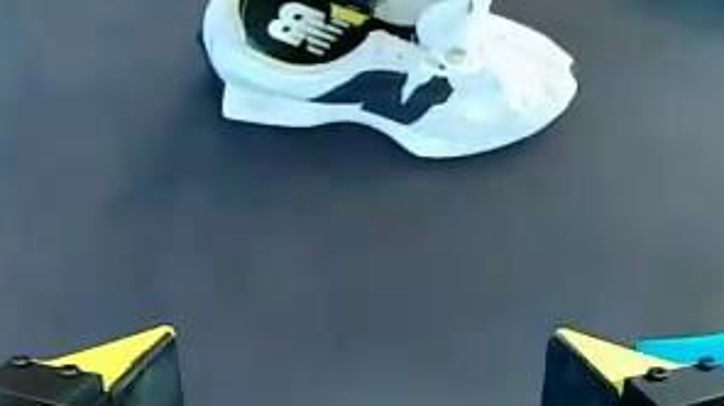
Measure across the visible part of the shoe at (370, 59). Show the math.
Actual span ≈ 23.6 cm
Endpoints: (224, 84), (530, 32)
Apparent span = sqrt((530 - 224)^2 + (84 - 32)^2) = 310 px
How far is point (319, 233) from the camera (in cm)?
38.1
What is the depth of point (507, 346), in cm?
36.9
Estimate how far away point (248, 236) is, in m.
0.375
